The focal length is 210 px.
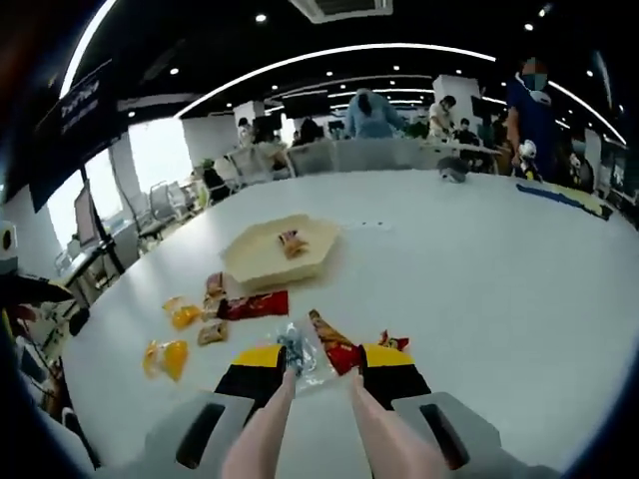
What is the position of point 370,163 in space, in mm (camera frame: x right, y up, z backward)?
(237, 421, -978)

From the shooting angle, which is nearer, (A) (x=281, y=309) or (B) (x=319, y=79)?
(A) (x=281, y=309)

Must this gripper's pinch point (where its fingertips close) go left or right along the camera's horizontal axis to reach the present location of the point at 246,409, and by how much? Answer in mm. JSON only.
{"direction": "left", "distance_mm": 35}

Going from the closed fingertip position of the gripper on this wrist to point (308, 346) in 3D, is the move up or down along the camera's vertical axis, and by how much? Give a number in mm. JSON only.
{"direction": "down", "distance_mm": 40}

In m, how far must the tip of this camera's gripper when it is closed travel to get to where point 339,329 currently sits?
0.093

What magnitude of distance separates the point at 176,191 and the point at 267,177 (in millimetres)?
2895

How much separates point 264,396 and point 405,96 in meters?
7.410

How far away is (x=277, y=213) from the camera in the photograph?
1.919ft

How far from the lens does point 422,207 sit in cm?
46.6

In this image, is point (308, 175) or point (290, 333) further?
point (308, 175)

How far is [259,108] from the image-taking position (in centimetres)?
506.6

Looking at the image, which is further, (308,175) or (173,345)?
(308,175)

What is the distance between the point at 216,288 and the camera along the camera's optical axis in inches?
11.22

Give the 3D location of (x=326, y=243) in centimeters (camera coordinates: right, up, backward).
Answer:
(0.6, 0.6, -35.0)

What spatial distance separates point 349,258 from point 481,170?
14.350 ft

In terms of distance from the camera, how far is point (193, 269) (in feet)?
1.238

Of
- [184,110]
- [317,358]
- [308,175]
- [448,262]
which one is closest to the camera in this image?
[317,358]

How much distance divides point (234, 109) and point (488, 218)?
22.767 ft

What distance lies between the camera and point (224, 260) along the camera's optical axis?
33.4 cm

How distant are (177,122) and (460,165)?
6.194 metres

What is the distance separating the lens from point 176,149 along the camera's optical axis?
398.3 centimetres

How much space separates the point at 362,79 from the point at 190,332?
22.107 ft

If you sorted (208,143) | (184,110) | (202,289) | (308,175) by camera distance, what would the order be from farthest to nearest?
(208,143)
(184,110)
(308,175)
(202,289)

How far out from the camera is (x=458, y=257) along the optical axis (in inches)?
10.94

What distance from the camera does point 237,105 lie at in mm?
4952

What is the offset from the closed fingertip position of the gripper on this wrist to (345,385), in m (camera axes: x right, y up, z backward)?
(0.008, -0.066, -0.028)

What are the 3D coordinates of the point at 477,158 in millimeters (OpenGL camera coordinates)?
(2968, 1722, -2995)
